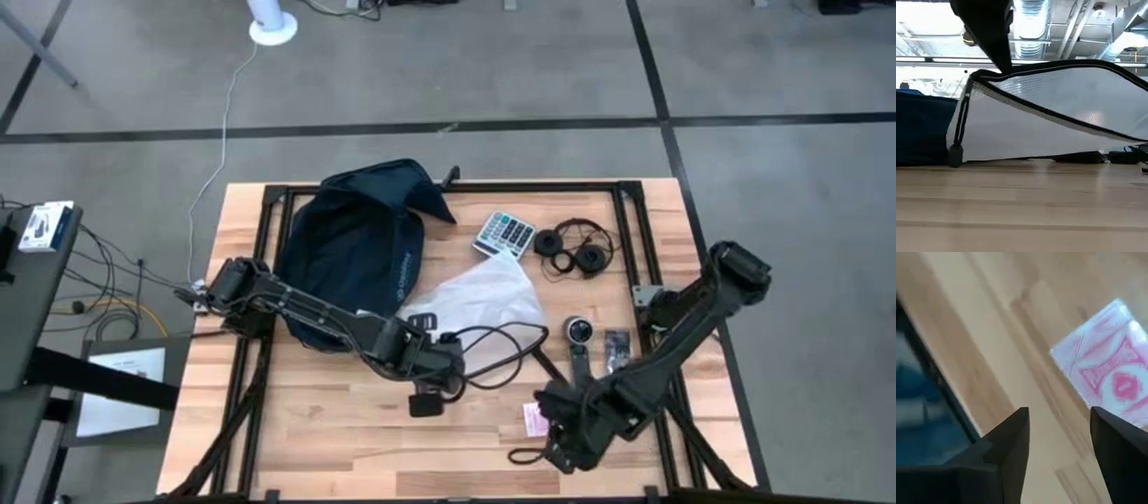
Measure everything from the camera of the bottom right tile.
> What's the hand-relative offset to the pink playing-card box located at column 1121, row 363 in cm?
5.0 right, 0.6 up, 6.9 forward
